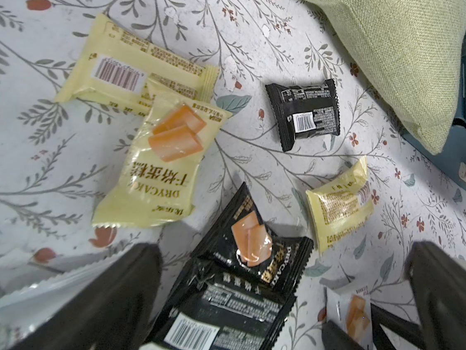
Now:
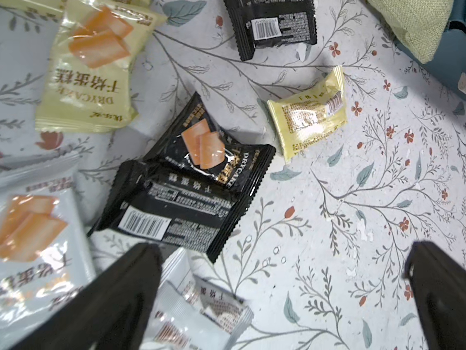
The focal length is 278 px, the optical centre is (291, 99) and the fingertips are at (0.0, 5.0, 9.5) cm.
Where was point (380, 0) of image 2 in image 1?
[397, 99]
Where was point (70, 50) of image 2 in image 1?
[150, 145]
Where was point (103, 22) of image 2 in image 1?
[181, 119]
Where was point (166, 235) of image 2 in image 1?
[212, 348]
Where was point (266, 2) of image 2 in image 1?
[303, 98]
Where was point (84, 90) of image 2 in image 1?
[154, 183]
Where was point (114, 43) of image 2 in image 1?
[189, 138]
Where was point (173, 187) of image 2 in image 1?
[226, 289]
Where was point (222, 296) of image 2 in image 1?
out of view
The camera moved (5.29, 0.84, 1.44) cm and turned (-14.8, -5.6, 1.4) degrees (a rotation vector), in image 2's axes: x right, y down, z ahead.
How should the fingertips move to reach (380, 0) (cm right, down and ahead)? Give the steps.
In image 1: (397, 99)
Lens distortion: small
Corrected for the turn = (397, 99) rotated by (14.8, 5.6, -1.4) degrees = (433, 21)
Shift in x = 433 - 380 = 53 px
Pixels from centre = 433 - 291 = 142 px
Depth = (focal length * move right - pixels from centre * move ahead) / shift = (278 * 5.29 - 142 * 1.44) / 53 = (1470.62 - 204.48) / 53 = 1266.14 / 53 = 23.9 cm
Right of the camera: about 7.7 cm
Down from the camera: about -8.0 cm
Offset = (right, down, depth) - fingertips = (7.7, -8.0, 23.9) - (0.0, 5.0, 9.5) = (7.7, -13.0, 14.4) cm
Is that point where the fingertips would close? no
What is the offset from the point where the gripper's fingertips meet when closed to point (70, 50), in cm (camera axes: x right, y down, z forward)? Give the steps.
In image 1: (150, 145)
Lens distortion: small
Corrected for the turn = (150, 145) rotated by (14.8, 5.6, -1.4) degrees = (184, 75)
Shift in x = 184 - 70 = 114 px
Pixels from centre = 184 - 291 = -107 px
Depth = (focal length * move right - pixels from centre * move ahead) / shift = (278 * 5.29 - (-107) * 1.44) / 114 = (1470.62 - (-154.08)) / 114 = 1624.7 / 114 = 14.3 cm
Right of the camera: about -11.3 cm
Down from the camera: about -2.3 cm
Offset = (right, down, depth) - fingertips = (-11.3, -2.3, 14.3) - (0.0, 5.0, 9.5) = (-11.3, -7.3, 4.8) cm
Is that point where the fingertips would close? no
